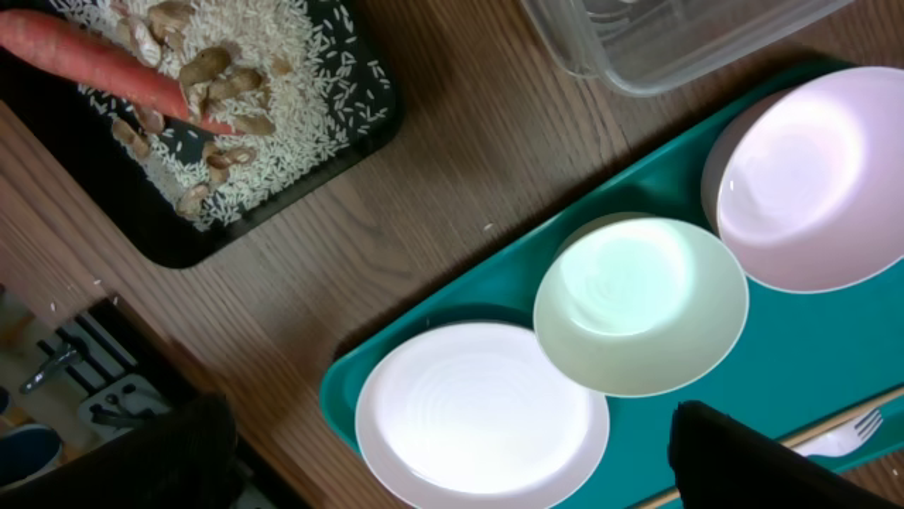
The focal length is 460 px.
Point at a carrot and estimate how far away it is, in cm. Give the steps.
Position in the image: (71, 54)
Edges: (87, 84), (104, 40)
Span in pixels = sqrt((104 - 87)^2 + (84 - 40)^2) = 47 px
Actual span: about 2.6 cm
Depth = focal length * actual span / span in pixels = 460 * 2.6 / 47 = 25.4 cm
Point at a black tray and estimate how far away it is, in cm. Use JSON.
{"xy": [45, 99], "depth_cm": 27.2}
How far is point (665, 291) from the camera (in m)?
0.303
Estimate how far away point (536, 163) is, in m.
0.286
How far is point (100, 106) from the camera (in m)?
0.278
